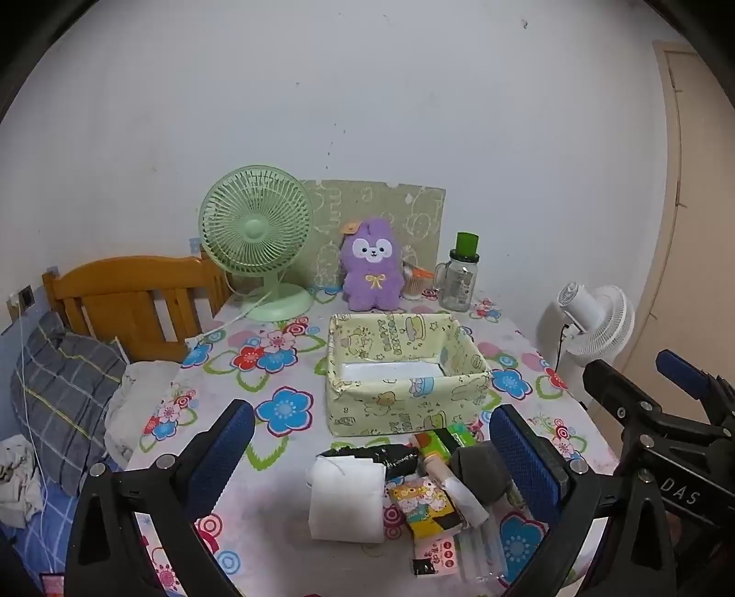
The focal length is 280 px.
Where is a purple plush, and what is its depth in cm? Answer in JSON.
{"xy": [371, 251], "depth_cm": 62.6}
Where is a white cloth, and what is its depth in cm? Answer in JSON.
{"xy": [146, 382], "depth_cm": 49.1}
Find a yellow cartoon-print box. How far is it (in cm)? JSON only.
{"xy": [363, 407], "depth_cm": 30.7}
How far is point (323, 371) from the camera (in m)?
0.456
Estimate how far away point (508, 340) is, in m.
0.565
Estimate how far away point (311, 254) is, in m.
0.710
